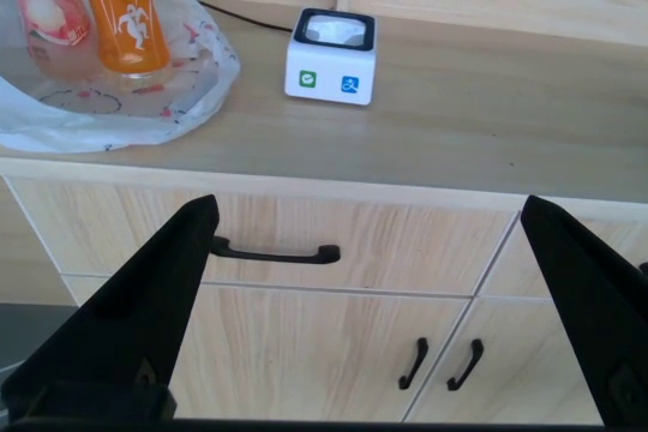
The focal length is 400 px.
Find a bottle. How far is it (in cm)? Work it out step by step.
Location: (135, 55)
Opposite edges: (99, 47), (165, 37)
Apparent size = √((165 − 99)² + (47 − 37)²) = 67 px
Actual size ≈ 6.3 cm
Depth = focal length × actual size ÷ apparent size = 400 × 6.3 ÷ 67 = 37.6 cm
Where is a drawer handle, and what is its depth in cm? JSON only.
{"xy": [329, 253], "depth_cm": 37.9}
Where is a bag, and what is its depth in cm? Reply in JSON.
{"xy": [34, 113], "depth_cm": 26.8}
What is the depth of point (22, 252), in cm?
104.9
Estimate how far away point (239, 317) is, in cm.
46.5
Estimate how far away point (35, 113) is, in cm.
26.9
